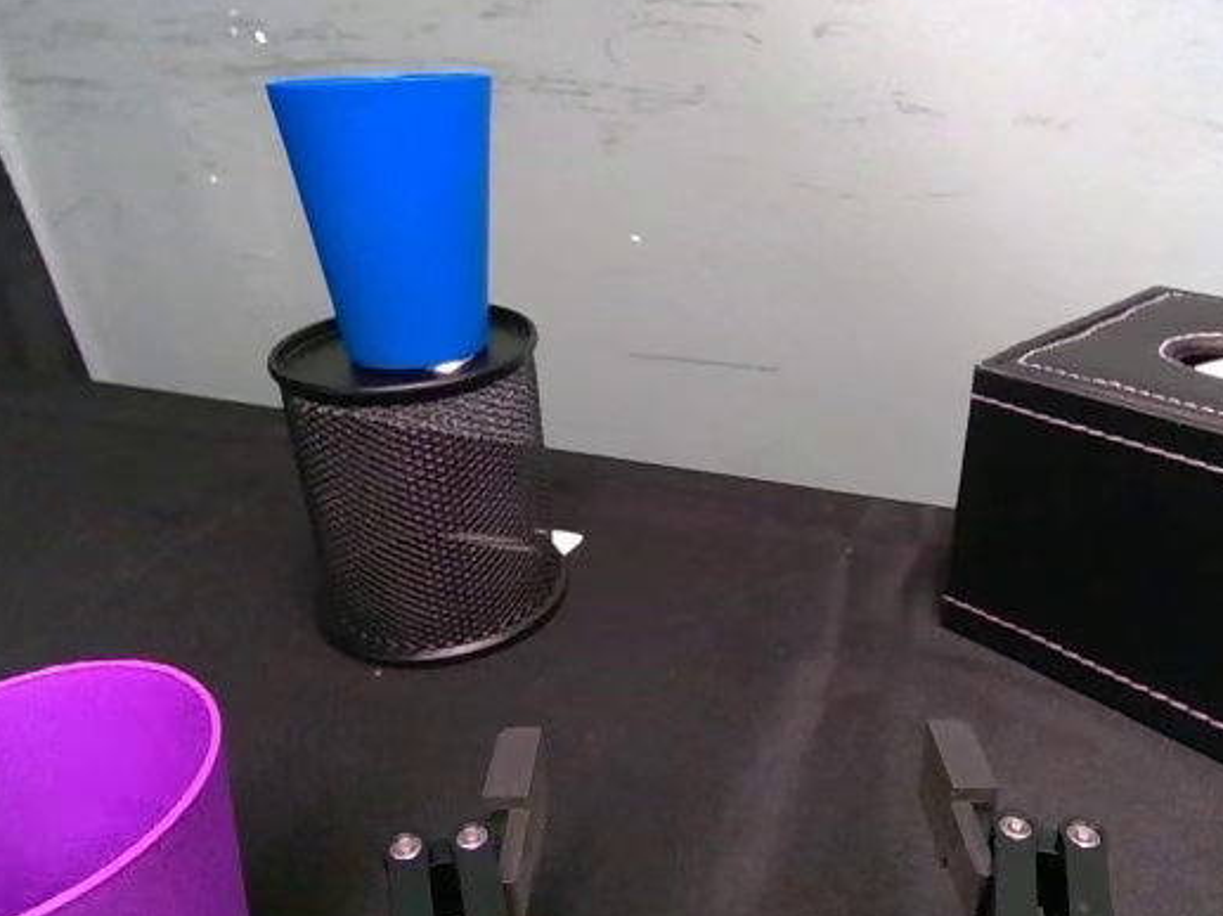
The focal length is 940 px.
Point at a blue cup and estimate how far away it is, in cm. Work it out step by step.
Pixel: (400, 216)
Endpoints: (308, 222), (490, 222)
Apparent size = 490 − 308 = 182 px
Physical size ≈ 5.2 cm
Distance from the camera = focal length × physical size ÷ apparent size = 940 × 5.2 ÷ 182 = 26.9 cm
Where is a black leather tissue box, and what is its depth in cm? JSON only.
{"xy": [1202, 524], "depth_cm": 23.9}
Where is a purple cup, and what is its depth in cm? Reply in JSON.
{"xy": [53, 831], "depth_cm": 18.1}
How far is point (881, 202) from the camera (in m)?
0.612
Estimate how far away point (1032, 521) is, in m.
0.278
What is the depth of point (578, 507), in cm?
40.4
